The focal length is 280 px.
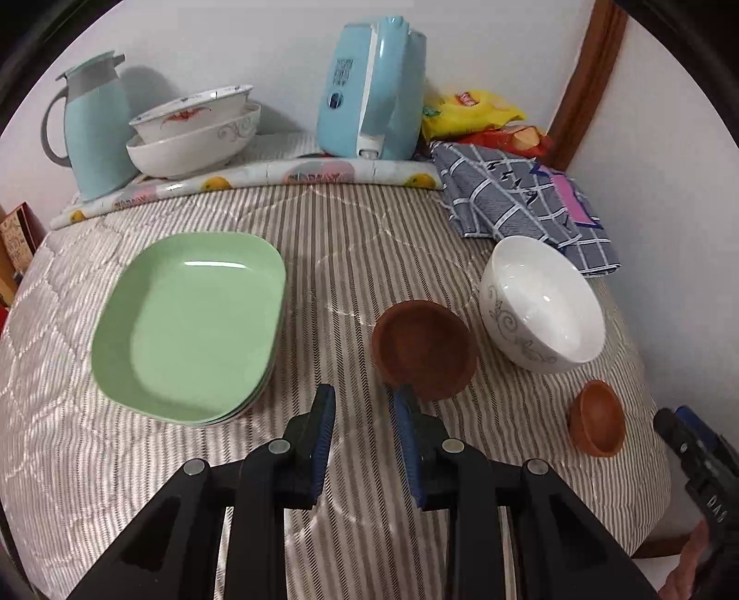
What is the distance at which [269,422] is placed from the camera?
16.7 cm

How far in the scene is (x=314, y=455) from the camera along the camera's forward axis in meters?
0.08

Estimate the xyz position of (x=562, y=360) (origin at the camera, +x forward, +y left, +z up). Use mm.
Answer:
(156, -133, -26)

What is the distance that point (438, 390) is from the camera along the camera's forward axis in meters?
0.17

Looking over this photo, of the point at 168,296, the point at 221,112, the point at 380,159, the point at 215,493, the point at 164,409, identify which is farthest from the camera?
the point at 380,159

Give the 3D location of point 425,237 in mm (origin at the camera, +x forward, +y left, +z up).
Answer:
(281, -62, 86)

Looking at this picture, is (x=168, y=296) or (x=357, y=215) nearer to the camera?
(x=168, y=296)

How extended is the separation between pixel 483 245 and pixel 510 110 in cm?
25.7

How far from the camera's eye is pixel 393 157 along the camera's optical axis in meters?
0.33

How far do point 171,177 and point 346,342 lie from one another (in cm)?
30.0

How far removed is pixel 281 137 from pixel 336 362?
392mm

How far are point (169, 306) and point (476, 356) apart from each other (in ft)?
0.76

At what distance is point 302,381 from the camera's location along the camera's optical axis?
185 mm

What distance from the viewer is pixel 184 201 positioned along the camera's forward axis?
269 millimetres

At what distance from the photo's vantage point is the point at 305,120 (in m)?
0.39

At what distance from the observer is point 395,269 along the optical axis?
0.25 meters

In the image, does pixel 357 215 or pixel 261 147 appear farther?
pixel 261 147

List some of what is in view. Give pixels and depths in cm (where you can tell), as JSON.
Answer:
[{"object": "lidded blue jug", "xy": [95, 124]}, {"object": "folded checked cloth", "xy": [517, 194]}, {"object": "dark brown bowl", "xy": [425, 349], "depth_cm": 20.0}, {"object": "white bowl", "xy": [541, 304], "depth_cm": 22.6}, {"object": "blue kettle", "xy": [374, 87], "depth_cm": 20.7}]
